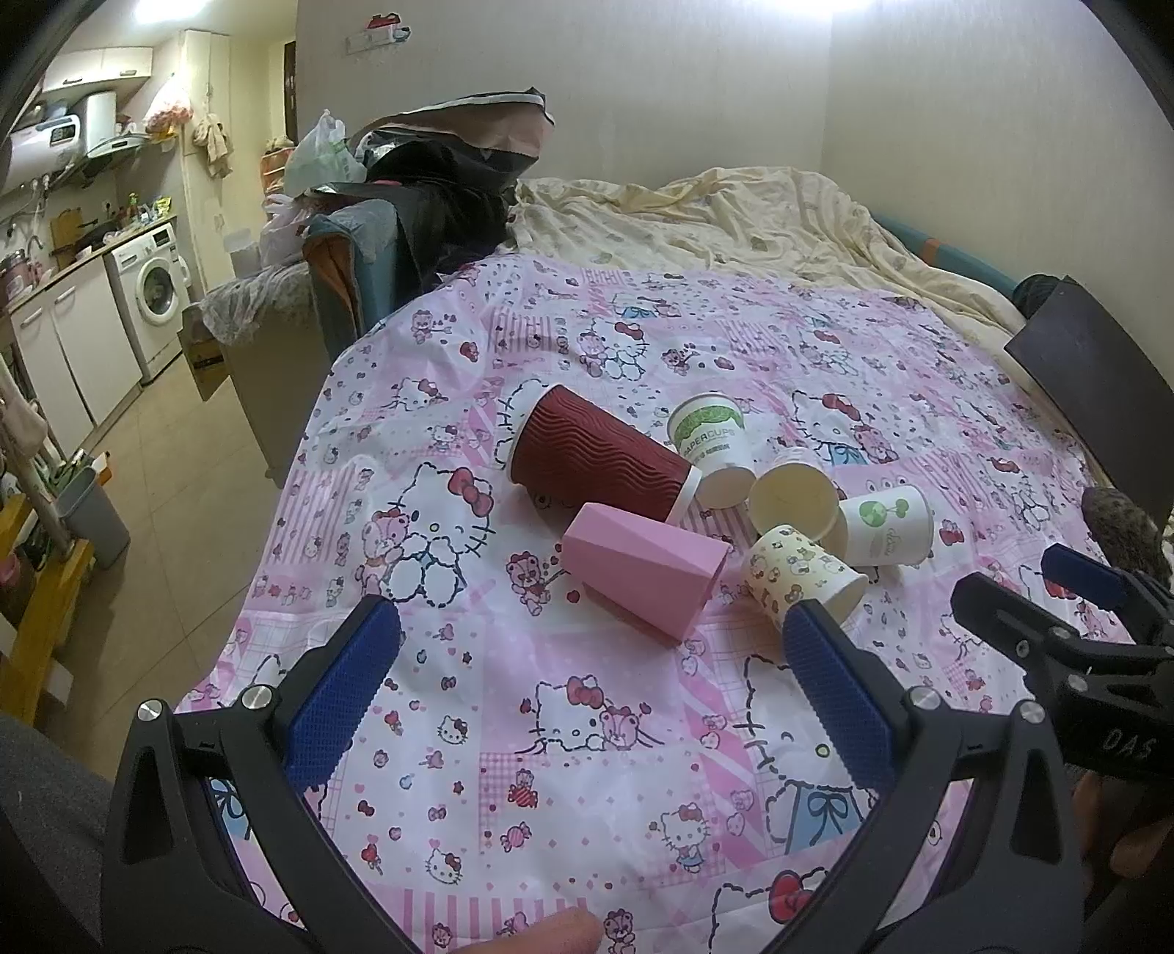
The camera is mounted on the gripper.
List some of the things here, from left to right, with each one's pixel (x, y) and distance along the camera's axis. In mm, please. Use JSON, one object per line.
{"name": "white plastic bag", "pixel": [280, 239], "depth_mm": 634}
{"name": "white plastic bag", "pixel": [323, 157], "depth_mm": 753}
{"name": "dark red ripple cup", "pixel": [568, 449], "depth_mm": 312}
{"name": "white green paper cup", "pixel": [707, 429], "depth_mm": 363}
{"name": "beige cloth", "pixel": [789, 223], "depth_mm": 1254}
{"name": "white green paper cup", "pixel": [894, 525], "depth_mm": 289}

